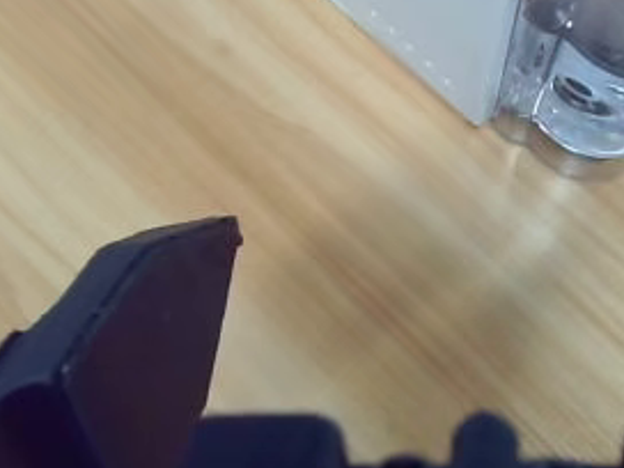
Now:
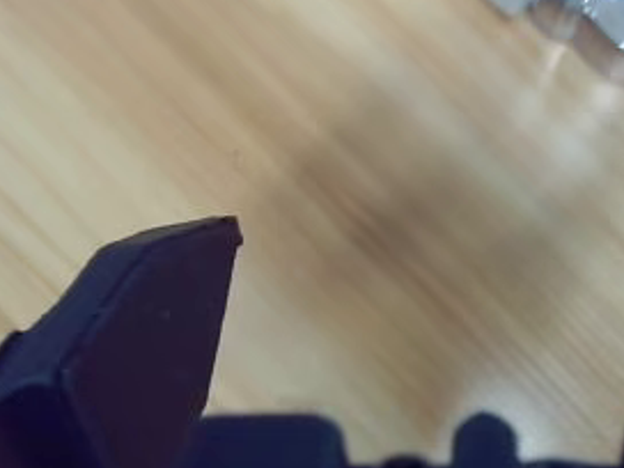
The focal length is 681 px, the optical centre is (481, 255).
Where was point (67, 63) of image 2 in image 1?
[130, 168]
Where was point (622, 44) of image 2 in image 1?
[565, 145]
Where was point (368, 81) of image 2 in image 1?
[367, 178]
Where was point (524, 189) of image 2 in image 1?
[492, 261]
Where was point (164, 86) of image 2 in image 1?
[205, 184]
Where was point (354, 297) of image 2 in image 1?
[354, 349]
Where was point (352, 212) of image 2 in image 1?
[353, 280]
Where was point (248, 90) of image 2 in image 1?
[272, 187]
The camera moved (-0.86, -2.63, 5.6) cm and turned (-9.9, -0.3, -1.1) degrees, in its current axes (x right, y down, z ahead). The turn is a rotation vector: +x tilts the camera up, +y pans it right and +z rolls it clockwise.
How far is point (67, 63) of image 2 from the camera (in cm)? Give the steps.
Match in image 1: (130, 168)
Lens distortion: small
Corrected for the turn = (130, 168) rotated by (9.9, 0.3, 1.1) degrees = (124, 38)
Shift in x = 124 - 67 = 57 px
Pixels from centre = 124 - 481 = -357 px
Depth = (focal length * move right - pixels from centre * move ahead) / shift = (681 * (-0.86) - (-357) * 5.6) / 57 = (-585.66 - (-1999.2)) / 57 = 1413.54 / 57 = 24.8 cm
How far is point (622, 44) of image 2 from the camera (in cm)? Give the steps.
Match in image 1: (565, 145)
Lens distortion: small
Corrected for the turn = (565, 145) rotated by (9.9, 0.3, 1.1) degrees = (576, 21)
Shift in x = 576 - 622 = -46 px
Pixels from centre = 576 - 481 = 95 px
Depth = (focal length * move right - pixels from centre * move ahead) / shift = (681 * (-0.86) - 95 * 5.6) / (-46) = (-585.66 - 532) / (-46) = -1117.66 / (-46) = 24.3 cm
